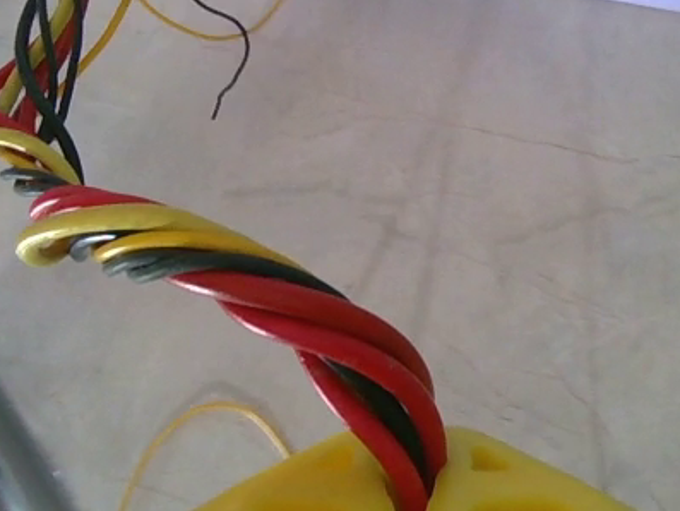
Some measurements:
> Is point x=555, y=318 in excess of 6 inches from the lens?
yes
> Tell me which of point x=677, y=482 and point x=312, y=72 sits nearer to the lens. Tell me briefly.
Point x=677, y=482, I think.
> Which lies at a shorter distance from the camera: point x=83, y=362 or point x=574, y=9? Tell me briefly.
Point x=574, y=9.
